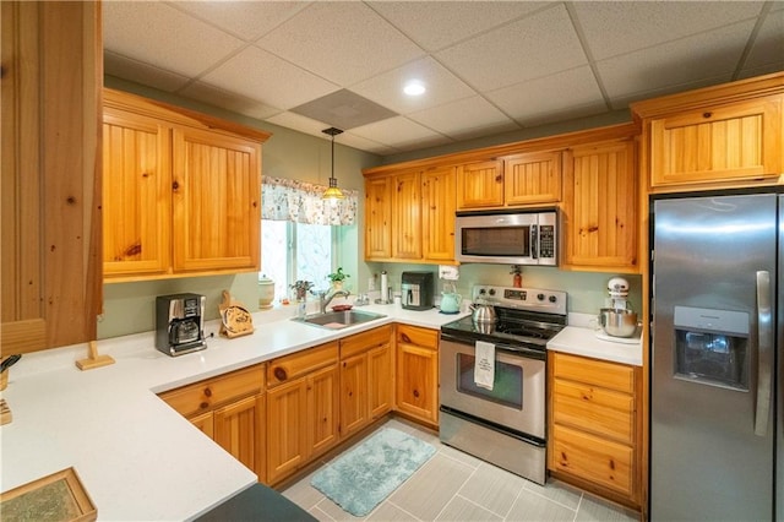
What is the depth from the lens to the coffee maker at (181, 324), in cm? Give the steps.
Edge pixels: (181, 293), (180, 354)
Actual size across the line of sight: about 35.7 cm
Size in pixels = sqrt((181 - 180)^2 + (354 - 293)^2) = 61 px
Focal length: about 360 px
Distance from the camera = focal length * actual size / size in pixels = 360 * 35.7 / 61 = 210.7 cm
